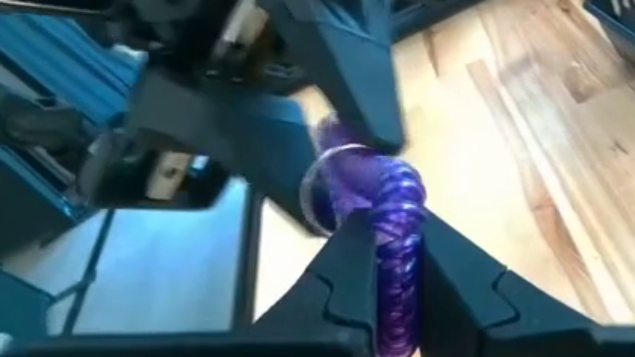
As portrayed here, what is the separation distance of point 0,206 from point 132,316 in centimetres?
110.2

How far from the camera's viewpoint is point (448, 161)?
0.37 m

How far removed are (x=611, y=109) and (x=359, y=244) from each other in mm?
306

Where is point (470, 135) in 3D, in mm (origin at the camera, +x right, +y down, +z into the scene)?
(119, -33, 371)

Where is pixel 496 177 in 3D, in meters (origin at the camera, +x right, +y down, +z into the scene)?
(0.125, -0.001, 0.336)

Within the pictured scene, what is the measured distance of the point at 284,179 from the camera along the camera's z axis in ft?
0.46

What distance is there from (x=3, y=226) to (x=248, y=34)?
9.052ft

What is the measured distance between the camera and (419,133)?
40.3cm

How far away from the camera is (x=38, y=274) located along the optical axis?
2.35 meters

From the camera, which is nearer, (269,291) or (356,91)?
(356,91)

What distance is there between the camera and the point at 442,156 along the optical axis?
1.229 ft

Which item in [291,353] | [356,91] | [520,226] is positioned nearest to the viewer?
[291,353]

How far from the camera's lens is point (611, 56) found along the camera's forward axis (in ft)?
1.12

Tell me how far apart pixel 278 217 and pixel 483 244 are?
18.4cm

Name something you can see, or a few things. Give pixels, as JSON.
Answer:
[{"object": "band", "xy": [378, 241]}]

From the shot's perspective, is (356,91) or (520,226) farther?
(520,226)

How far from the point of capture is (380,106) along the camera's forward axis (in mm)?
120

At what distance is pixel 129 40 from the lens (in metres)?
0.17
